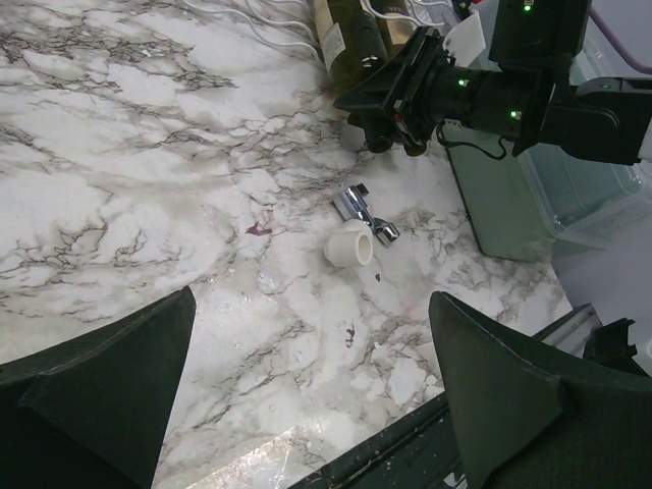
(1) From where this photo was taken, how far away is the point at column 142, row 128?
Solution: 341 mm.
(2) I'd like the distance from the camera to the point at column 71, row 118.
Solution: 308 mm.
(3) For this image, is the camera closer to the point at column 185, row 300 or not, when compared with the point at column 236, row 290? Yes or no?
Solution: Yes.
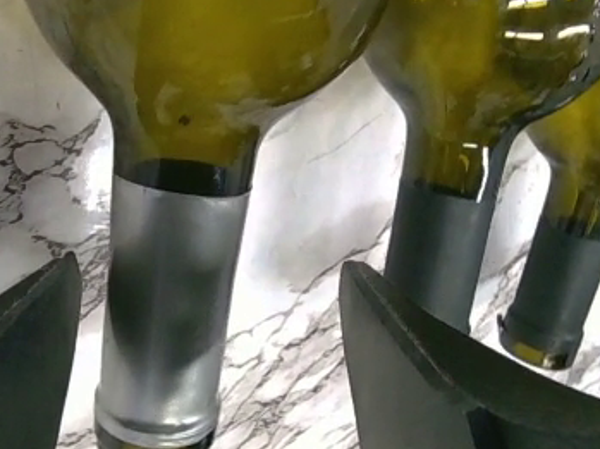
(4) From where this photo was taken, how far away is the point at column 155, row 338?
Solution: 137 mm.
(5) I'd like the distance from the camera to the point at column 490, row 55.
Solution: 168 mm.
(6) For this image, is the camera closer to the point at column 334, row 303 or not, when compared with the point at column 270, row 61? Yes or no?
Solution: No.
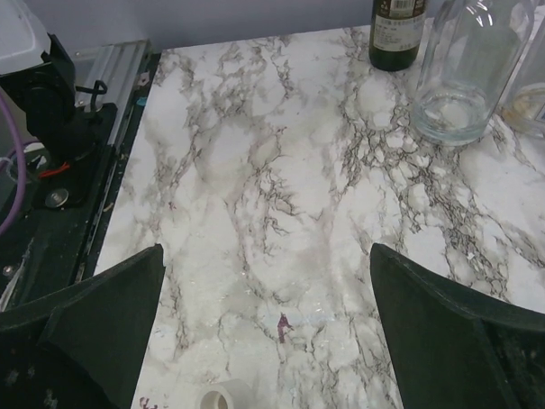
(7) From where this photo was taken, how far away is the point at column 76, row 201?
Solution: 447 mm.
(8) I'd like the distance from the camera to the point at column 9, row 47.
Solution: 361 mm.
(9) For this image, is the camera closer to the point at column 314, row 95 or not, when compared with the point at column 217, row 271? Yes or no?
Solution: No.
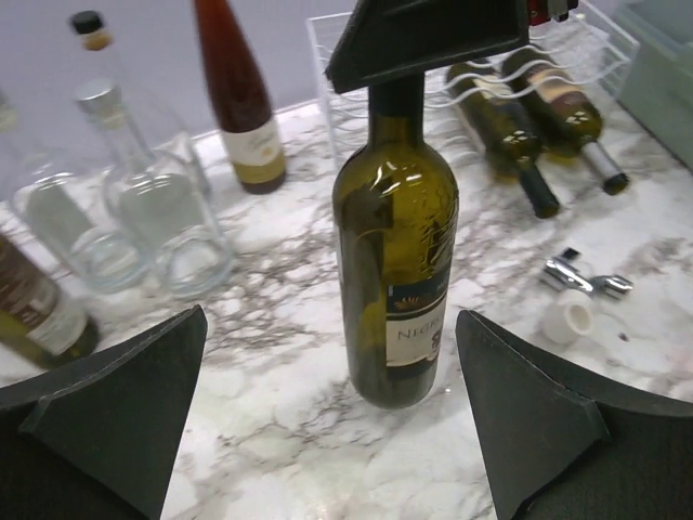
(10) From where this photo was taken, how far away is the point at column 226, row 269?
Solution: 508 mm.
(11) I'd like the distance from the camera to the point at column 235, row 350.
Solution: 454 mm.
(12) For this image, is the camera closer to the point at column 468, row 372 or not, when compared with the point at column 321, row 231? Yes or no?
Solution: Yes.
